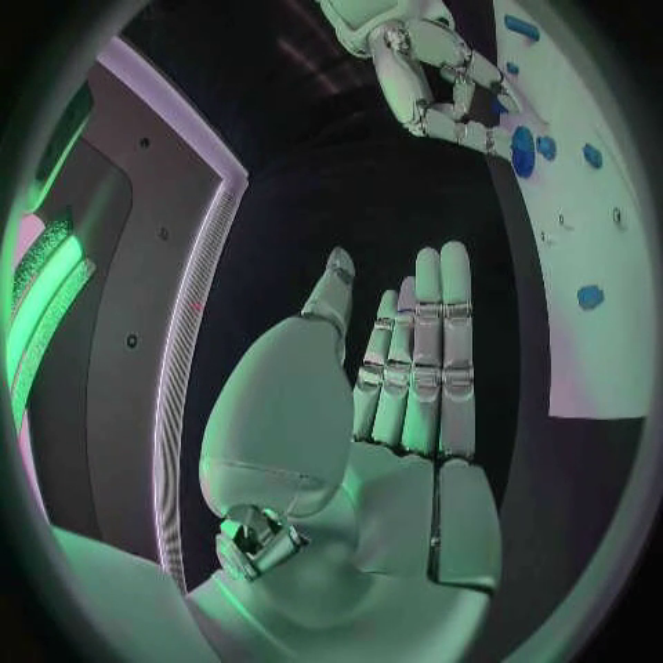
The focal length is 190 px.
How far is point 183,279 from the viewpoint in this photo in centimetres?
114.3
